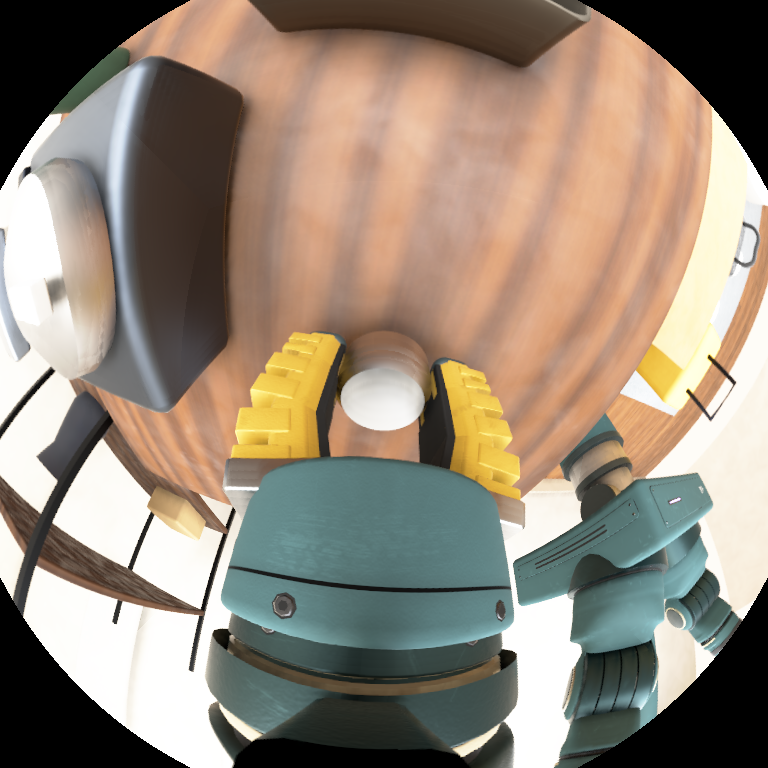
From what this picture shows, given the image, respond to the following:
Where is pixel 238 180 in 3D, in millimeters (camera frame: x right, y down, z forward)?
(-75, -105, 90)

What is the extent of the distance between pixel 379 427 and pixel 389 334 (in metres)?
0.043

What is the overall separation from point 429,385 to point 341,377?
0.038 metres

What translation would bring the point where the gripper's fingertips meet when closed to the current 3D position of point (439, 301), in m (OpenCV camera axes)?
(0.030, -0.045, 0.013)

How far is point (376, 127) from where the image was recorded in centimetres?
7.7

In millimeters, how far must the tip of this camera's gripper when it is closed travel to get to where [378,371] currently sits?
19

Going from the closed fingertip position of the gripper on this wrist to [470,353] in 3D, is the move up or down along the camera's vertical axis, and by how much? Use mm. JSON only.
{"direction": "up", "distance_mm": 19}

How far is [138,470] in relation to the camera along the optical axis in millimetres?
482

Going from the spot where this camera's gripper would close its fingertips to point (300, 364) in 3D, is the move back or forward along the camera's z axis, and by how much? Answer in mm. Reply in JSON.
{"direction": "back", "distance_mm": 29}

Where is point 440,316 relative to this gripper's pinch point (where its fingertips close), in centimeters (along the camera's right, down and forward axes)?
(3.1, -3.8, 1.8)

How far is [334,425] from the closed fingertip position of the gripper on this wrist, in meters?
0.091

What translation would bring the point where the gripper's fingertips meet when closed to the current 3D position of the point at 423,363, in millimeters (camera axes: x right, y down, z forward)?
(17, -10, -8)

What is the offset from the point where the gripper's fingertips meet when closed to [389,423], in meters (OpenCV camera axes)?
(0.003, 0.017, 0.001)

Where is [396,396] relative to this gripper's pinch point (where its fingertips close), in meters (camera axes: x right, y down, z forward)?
(0.005, 0.004, -0.010)

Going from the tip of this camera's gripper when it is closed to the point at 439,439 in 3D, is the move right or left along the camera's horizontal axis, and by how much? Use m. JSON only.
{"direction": "right", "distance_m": 0.020}

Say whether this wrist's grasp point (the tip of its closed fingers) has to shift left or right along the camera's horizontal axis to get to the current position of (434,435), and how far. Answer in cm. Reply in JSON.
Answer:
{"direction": "right", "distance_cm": 1.9}

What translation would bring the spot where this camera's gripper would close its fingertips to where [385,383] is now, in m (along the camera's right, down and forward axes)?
(0.001, -0.001, -0.014)

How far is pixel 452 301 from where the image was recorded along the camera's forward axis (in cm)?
13.1

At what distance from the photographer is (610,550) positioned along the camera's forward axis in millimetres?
187

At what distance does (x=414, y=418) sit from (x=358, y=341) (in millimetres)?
43
